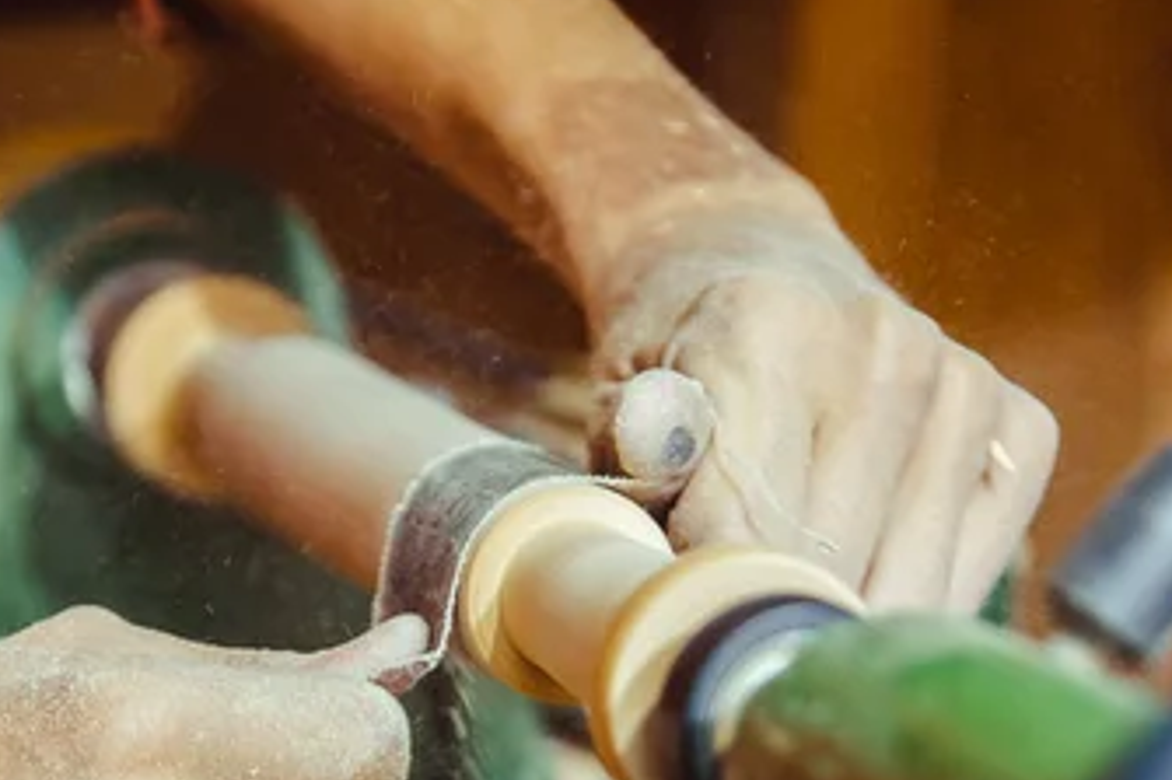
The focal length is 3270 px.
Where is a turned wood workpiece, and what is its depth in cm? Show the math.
Position in the image: (376, 480)
Edge pixels: (117, 334), (858, 606)
Apparent size = √((858 − 117)² + (606 − 334)²) = 789 px
Actual size ≈ 21.0 cm
Depth = focal length × actual size ÷ apparent size = 3270 × 21.0 ÷ 789 = 87.0 cm
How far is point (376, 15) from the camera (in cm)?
103.0
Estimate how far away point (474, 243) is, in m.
1.03
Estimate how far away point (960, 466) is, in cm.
82.0
